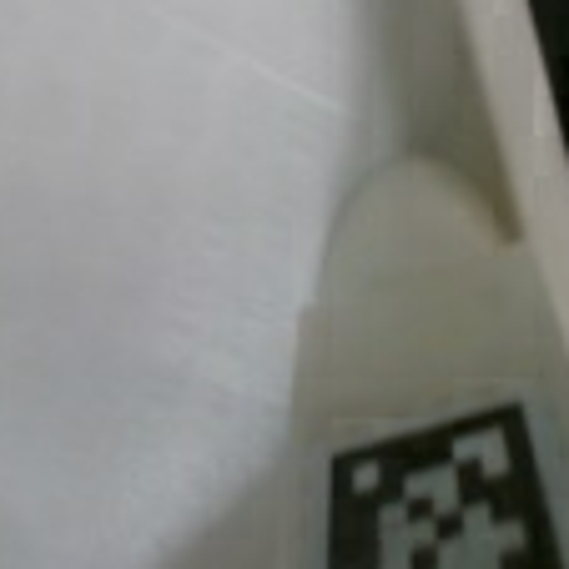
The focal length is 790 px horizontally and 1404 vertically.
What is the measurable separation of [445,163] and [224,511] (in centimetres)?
4.8

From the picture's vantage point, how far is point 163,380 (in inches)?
5.03

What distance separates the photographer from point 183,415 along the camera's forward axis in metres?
0.13

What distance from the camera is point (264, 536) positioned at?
131 millimetres

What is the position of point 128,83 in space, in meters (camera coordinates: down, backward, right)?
(-0.016, -0.118, -0.022)

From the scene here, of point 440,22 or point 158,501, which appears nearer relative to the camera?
point 440,22

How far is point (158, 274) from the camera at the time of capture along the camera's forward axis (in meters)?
0.12

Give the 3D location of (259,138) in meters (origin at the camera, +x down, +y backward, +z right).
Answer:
(-0.012, -0.118, -0.004)

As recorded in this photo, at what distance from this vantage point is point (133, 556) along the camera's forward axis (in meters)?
0.13

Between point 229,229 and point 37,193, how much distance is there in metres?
0.03

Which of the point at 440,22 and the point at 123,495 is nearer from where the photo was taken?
the point at 440,22

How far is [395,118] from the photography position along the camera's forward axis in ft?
0.38

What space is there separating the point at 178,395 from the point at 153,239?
0.049 feet

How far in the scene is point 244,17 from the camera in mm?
115

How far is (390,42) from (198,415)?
4.5 cm

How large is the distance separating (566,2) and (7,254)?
0.09m

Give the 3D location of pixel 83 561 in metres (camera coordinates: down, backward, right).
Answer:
(0.026, -0.135, -0.033)

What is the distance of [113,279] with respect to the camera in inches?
4.92

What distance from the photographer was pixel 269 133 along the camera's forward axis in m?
0.12

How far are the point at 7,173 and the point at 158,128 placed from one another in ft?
0.07
